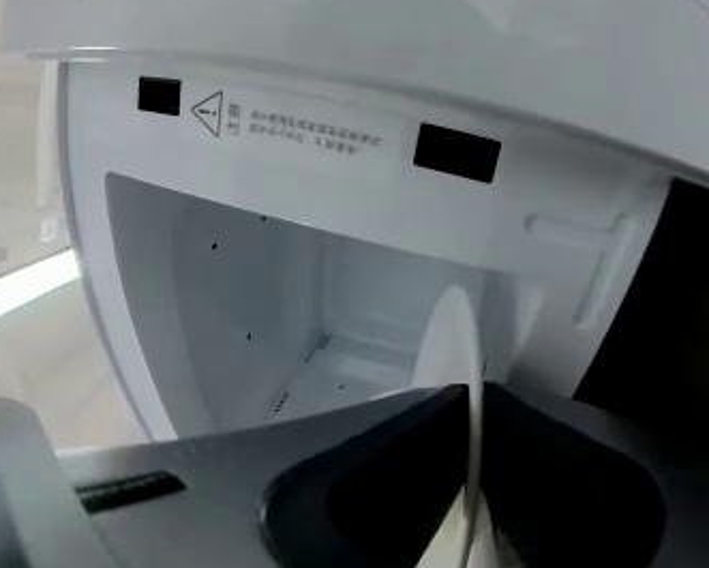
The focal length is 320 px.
| depth order point (236, 374) vs point (294, 348) - farther | point (294, 348) |
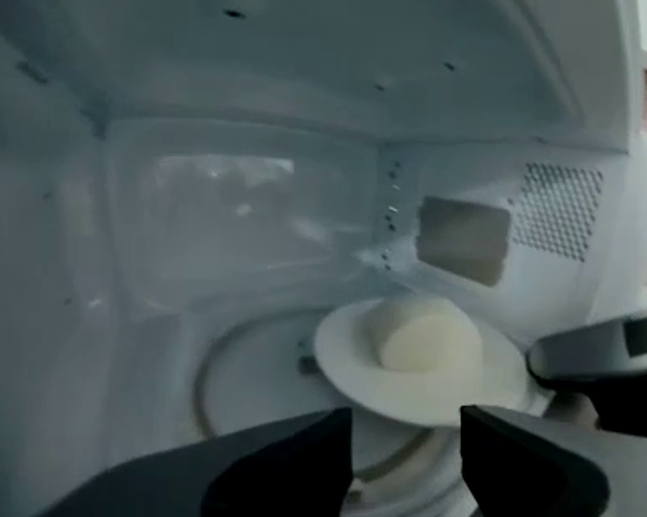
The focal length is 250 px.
| depth order the turntable at (243, 378) vs point (213, 256) - farther | point (213, 256) |
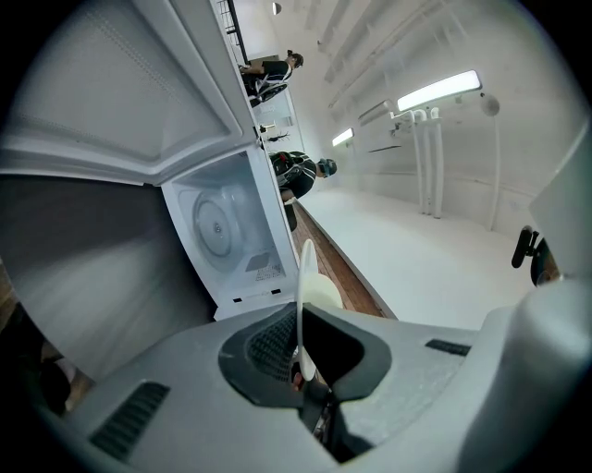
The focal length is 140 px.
| depth order point (356, 264) vs point (202, 118) - farther | point (356, 264) |
